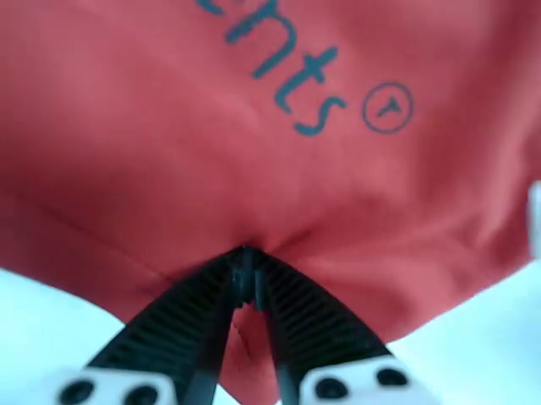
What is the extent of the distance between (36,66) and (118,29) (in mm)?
21

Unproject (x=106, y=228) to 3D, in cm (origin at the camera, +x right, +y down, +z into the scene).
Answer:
(-4.9, 0.8, 11.5)

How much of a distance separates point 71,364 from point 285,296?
3.38 inches

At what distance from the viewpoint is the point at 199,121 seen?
0.360 ft

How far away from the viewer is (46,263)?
114 millimetres

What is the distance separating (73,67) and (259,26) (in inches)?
1.91

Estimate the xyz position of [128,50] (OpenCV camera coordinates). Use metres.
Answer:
(-0.036, -0.039, 0.098)

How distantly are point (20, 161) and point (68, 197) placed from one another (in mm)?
15

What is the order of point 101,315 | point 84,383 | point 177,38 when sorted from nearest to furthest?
point 84,383
point 177,38
point 101,315

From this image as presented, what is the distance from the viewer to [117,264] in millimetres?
120

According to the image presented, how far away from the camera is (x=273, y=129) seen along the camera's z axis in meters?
0.12

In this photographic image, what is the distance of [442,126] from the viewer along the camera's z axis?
12.2cm

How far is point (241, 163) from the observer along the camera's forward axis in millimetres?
117

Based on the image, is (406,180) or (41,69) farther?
(406,180)

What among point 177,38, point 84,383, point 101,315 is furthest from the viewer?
point 101,315

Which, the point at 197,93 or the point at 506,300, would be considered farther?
the point at 506,300

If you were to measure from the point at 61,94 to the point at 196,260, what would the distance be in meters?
0.06

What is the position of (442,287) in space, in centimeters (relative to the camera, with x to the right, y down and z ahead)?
(6.3, 3.1, 14.0)

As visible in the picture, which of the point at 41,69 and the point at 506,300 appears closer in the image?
the point at 41,69

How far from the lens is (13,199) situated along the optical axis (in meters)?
0.10

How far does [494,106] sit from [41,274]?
0.15 m

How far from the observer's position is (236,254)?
124 millimetres

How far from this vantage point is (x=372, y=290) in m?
0.14
